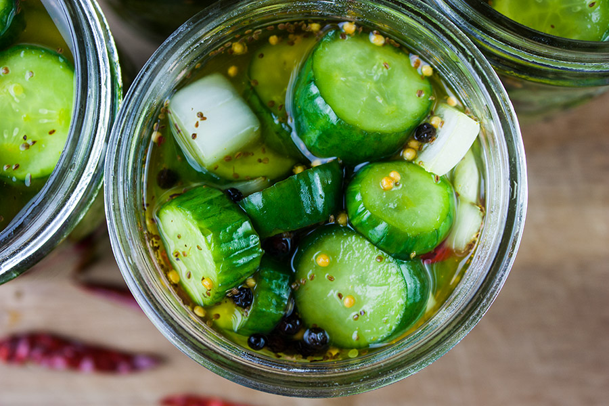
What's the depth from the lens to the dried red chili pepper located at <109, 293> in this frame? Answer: 23 centimeters
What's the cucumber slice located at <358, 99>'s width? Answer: 3 centimeters
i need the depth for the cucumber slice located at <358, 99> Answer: 16 centimeters
